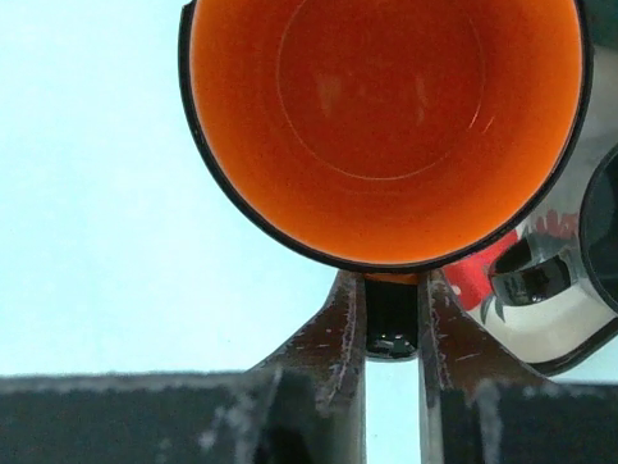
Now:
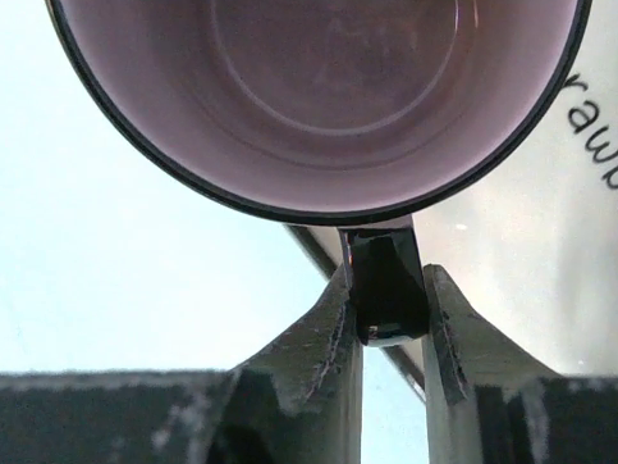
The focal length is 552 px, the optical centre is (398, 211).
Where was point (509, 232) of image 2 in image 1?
hidden
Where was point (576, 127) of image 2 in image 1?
hidden
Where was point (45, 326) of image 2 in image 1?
[88, 165]
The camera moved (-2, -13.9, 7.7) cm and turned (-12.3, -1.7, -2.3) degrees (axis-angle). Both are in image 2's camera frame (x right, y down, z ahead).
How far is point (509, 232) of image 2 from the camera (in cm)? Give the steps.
In image 1: hidden, so can't triangulate
Depth by eye ≈ 20.2 cm
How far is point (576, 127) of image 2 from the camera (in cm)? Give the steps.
In image 1: hidden, so can't triangulate
Depth by eye ≈ 19.1 cm
